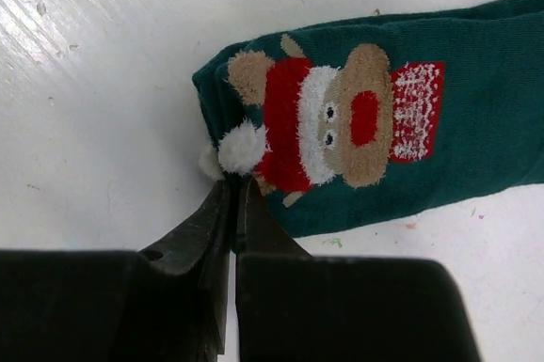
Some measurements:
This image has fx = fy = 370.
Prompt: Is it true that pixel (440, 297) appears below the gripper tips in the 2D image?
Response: Yes.

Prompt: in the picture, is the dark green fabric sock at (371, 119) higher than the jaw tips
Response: Yes.

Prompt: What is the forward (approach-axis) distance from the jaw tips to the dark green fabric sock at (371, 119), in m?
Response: Estimated 0.018 metres.

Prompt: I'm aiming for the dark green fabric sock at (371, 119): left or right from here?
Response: The answer is right.

